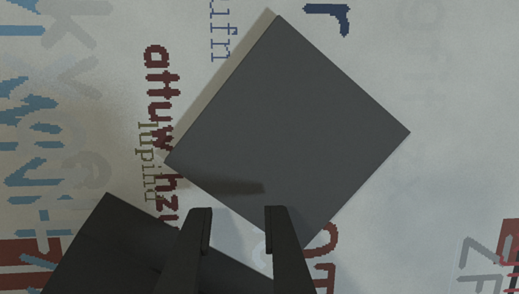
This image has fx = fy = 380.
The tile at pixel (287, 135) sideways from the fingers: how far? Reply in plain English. Taken left-right from the claw, the tile at pixel (287, 135) is located 0.8 inches right.
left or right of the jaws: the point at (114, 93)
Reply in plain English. Aligning the TCP with the point at (114, 93) requires a shift to the left.
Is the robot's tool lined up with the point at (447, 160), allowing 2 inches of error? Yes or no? no
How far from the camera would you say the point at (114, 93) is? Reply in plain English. The distance from the camera to the point at (114, 93) is 6.0 inches.
